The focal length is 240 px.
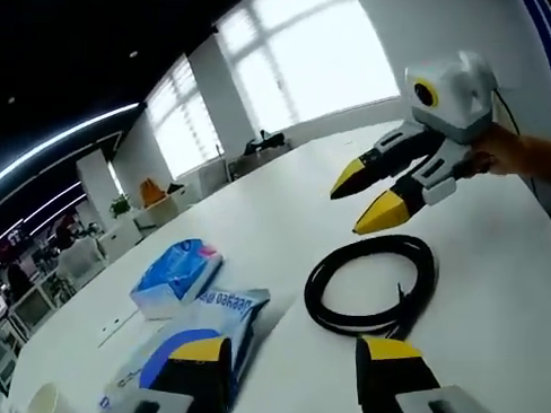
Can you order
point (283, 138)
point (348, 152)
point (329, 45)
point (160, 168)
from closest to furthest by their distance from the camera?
point (348, 152)
point (329, 45)
point (283, 138)
point (160, 168)

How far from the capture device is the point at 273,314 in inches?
9.00

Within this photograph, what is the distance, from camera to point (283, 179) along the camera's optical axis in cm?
81.6

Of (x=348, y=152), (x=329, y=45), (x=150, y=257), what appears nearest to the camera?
(x=150, y=257)

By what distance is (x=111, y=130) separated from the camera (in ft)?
14.108

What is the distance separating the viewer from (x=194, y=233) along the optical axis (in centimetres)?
65.1

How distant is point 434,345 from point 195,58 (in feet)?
13.505

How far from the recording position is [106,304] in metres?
0.435

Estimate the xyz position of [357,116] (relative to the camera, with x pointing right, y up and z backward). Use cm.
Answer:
(78.4, 90.2, -214.1)

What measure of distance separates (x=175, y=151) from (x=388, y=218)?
4.900 metres

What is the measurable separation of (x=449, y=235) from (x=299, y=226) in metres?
0.246

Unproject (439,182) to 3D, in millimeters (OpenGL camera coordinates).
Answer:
(136, 23, -165)

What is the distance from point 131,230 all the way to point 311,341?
3.495 metres

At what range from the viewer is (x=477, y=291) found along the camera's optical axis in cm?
13.6

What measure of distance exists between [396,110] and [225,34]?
8.086ft

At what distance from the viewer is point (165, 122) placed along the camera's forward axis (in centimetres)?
425.2

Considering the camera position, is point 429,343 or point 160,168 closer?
point 429,343

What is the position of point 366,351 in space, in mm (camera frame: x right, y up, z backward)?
(36, -59, -79)

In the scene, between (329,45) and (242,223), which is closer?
(242,223)

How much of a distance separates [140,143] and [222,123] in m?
2.847

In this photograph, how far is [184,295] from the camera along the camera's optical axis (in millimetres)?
284

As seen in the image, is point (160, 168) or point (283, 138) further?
point (160, 168)

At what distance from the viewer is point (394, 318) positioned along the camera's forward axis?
0.150 metres
